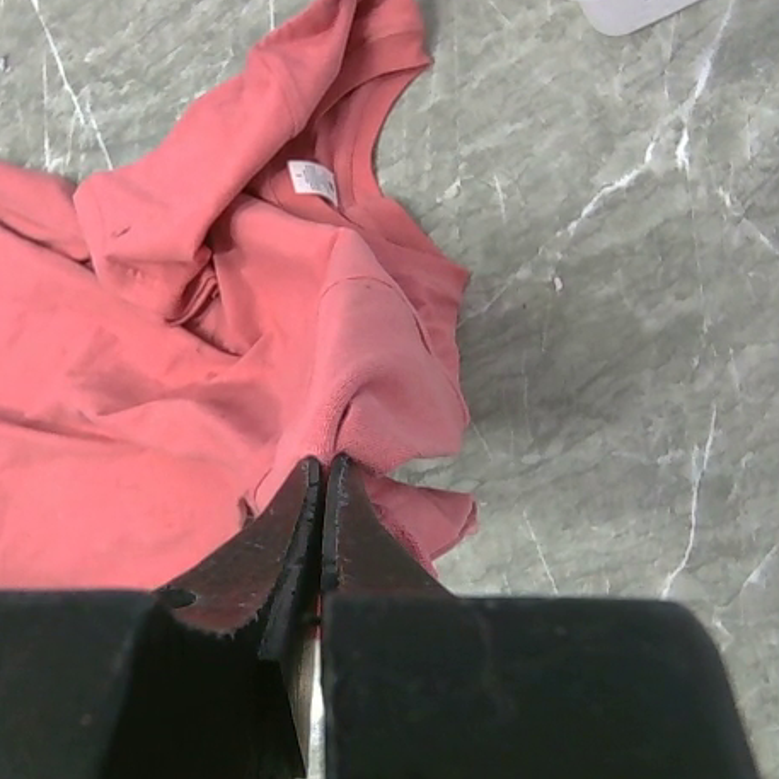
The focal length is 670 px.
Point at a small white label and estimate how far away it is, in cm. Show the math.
Pixel: (312, 179)
Opposite edges: (289, 171), (334, 187)
Size in pixels = √((334 - 289)² + (187 - 171)²) = 48 px
Real size ≈ 2.9 cm
Depth = focal length × real size / size in pixels = 670 × 2.9 / 48 = 40.5 cm
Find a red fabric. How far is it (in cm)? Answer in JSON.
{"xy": [92, 370], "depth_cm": 47.3}
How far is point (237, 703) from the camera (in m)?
0.05
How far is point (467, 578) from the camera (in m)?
0.37
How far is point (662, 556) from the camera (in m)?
0.33
